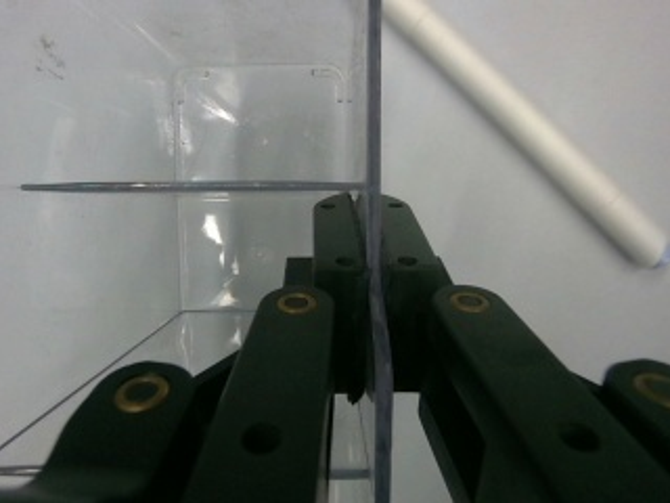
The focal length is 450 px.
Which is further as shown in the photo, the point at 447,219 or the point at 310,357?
the point at 447,219

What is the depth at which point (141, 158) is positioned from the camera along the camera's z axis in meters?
0.179

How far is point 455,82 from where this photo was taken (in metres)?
0.166

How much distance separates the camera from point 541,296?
0.544ft

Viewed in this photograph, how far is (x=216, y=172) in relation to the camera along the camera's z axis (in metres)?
0.180

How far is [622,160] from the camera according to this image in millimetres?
164

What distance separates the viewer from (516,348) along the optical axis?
68 mm

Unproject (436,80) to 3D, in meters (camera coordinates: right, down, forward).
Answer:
(0.038, -0.065, 0.172)

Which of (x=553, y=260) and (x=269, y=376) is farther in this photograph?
(x=553, y=260)

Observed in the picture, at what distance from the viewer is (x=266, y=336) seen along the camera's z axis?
2.79 inches

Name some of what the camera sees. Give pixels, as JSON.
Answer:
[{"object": "thin transparent wall", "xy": [371, 158]}]

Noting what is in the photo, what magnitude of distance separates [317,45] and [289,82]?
0.057 feet

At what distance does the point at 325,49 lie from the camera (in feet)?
0.570

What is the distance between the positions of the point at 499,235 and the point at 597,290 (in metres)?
0.039

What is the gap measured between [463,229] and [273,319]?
0.370ft

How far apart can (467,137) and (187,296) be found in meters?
0.127

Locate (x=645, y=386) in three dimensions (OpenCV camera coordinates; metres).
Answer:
(0.042, 0.018, 0.061)

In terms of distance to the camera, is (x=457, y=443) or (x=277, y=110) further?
(x=277, y=110)
